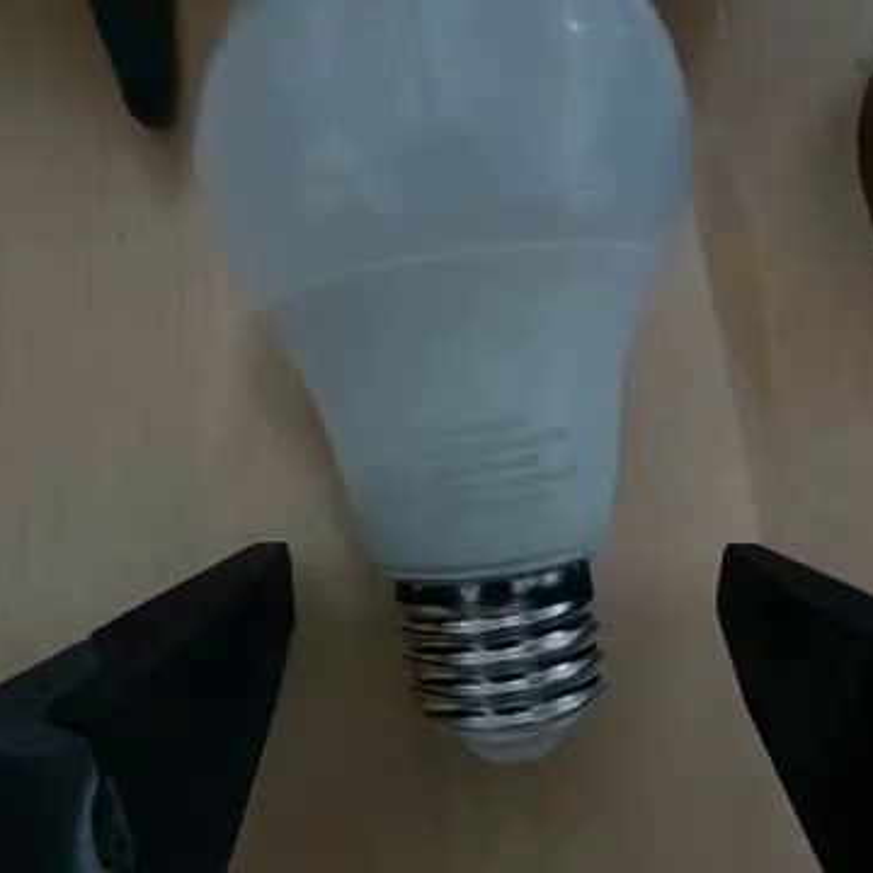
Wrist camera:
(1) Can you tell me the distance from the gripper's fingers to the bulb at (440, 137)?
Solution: 0.060 m
